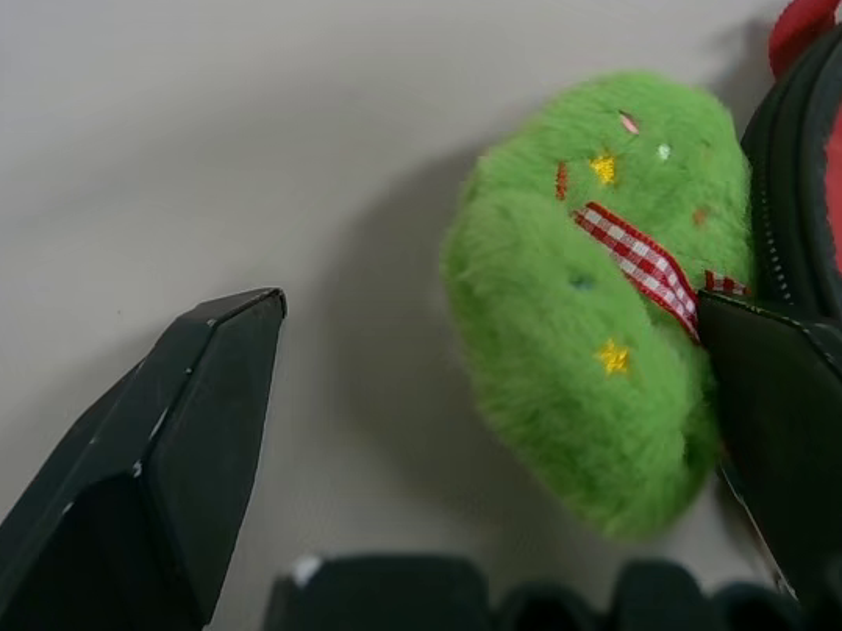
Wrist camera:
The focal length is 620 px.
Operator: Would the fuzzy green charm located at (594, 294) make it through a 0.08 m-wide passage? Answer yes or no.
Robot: yes
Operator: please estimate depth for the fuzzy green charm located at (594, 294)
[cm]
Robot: The camera is separated from the fuzzy green charm located at (594, 294) by 8.4 cm.
